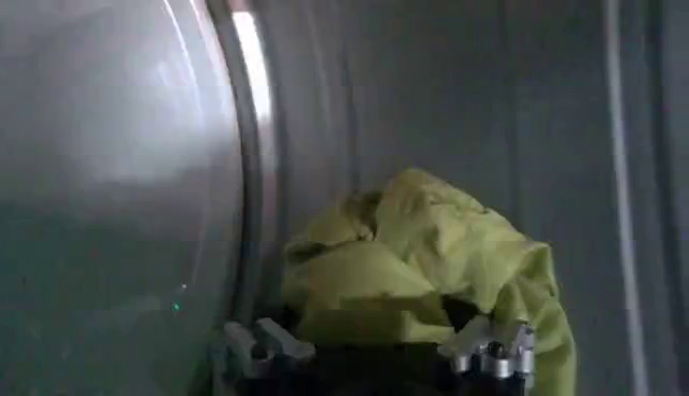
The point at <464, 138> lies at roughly 23 cm from the camera.
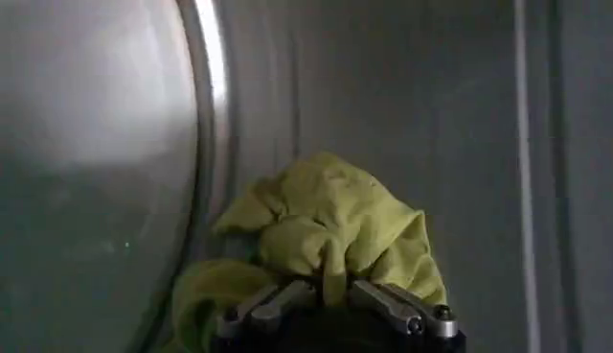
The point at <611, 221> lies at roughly 22 cm from the camera.
